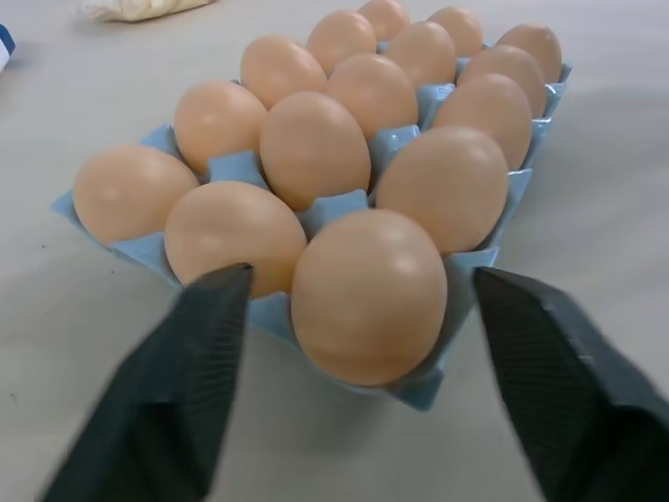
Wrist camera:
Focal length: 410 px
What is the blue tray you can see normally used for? It is normally used to hold and protect eggs so they don't roll around or break.
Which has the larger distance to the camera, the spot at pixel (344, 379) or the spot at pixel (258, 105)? The spot at pixel (258, 105).
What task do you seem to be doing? I seem to be handling eggs, either picking one up from the tray or placing one in it.
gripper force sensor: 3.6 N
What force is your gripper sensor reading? My gripper force sensor is reading 3.6 N.
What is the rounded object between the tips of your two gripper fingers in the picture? It is a brown egg.
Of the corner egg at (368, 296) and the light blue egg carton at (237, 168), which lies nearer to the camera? The corner egg.
